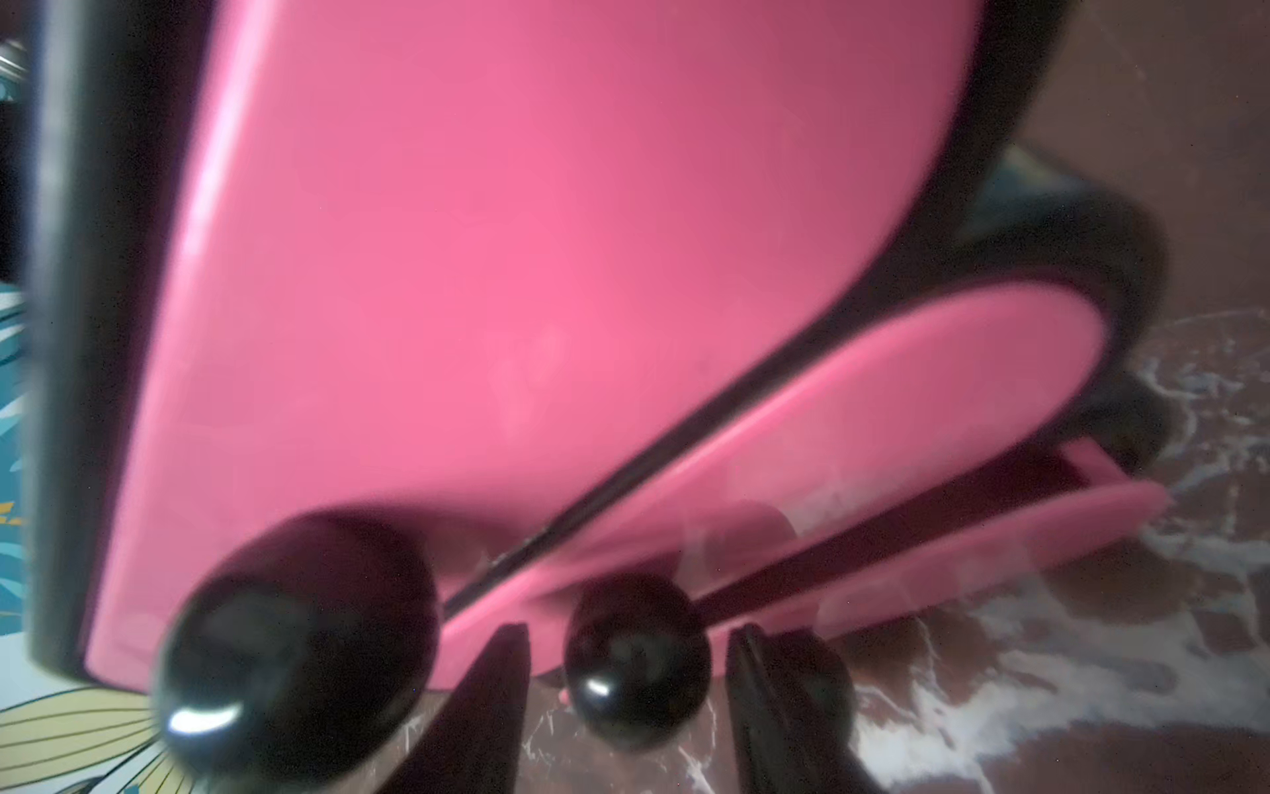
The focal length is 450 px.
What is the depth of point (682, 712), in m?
0.087
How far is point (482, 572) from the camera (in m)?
0.086
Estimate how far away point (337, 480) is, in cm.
6.0
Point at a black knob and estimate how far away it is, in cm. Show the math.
Pixel: (635, 664)
Opposite edges: (565, 665), (710, 658)
Size in pixels = √((710 − 565)² + (665 − 658)²) = 145 px
Physical size ≈ 2.9 cm
Distance from the camera = focal length × physical size / size in pixels = 450 × 2.9 / 145 = 9.0 cm
